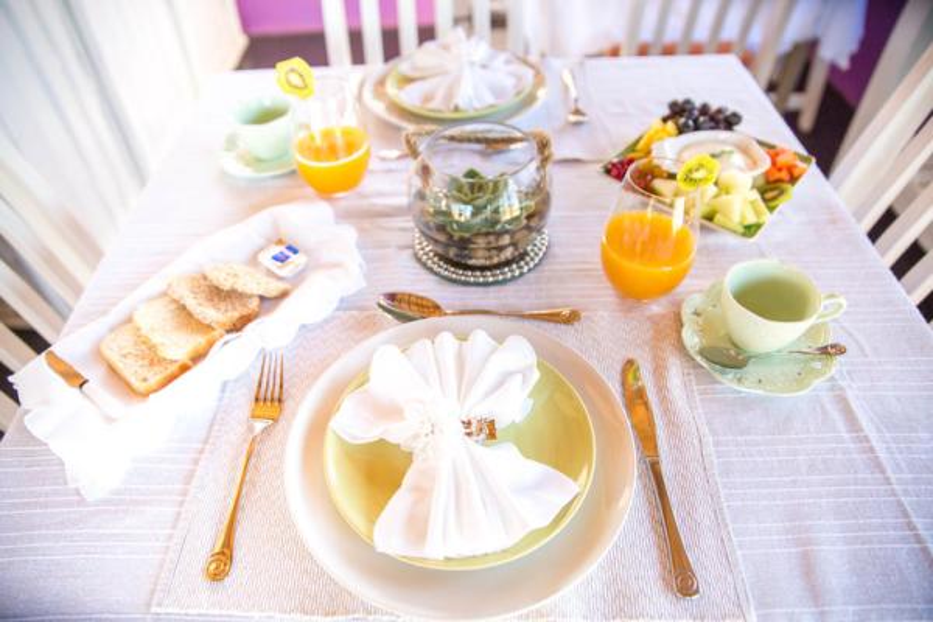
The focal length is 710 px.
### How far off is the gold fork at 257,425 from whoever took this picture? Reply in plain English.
About 53.9 cm.

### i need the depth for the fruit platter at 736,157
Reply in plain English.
Its depth is about 72.8 cm.

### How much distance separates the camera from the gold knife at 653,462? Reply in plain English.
50.4 cm from the camera.

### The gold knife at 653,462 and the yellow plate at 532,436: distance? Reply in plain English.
Estimated: 8.8 cm.

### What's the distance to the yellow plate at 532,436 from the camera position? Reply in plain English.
Looks like 50.7 cm.

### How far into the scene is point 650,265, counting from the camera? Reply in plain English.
I'd estimate 60.6 cm.

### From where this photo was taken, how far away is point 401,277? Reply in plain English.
66.0 cm.

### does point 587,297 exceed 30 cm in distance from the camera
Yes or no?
yes

